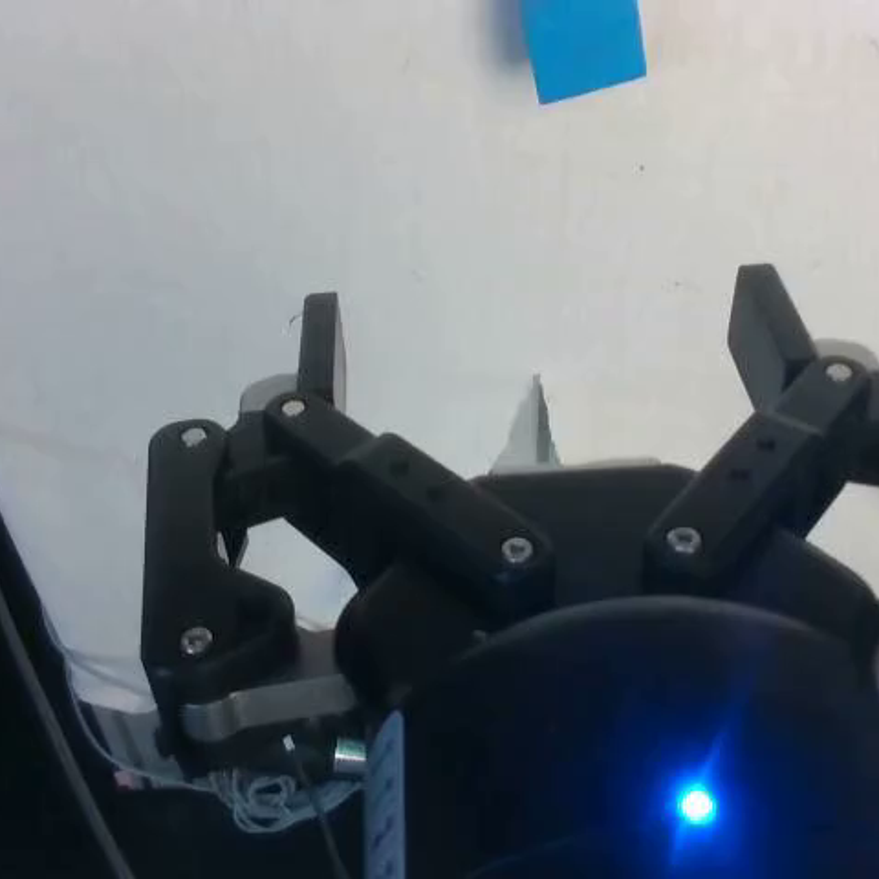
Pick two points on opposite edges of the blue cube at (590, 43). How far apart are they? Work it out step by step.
Physical size ≈ 5.1 cm
Edges: (528, 53), (643, 36)
Apparent size = √((643 − 528)² + (53 − 36)²) = 116 px
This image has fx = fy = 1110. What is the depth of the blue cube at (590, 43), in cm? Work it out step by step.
Depth = focal length × physical size / apparent size = 1110 × 5.1 / 116 = 48.8 cm
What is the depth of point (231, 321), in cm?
67.1
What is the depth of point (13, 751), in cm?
116.2
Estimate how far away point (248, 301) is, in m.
0.661
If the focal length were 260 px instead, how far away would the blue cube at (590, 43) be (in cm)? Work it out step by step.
Depth = focal length × physical size / apparent size = 260 × 5.1 / 116 = 11.4 cm
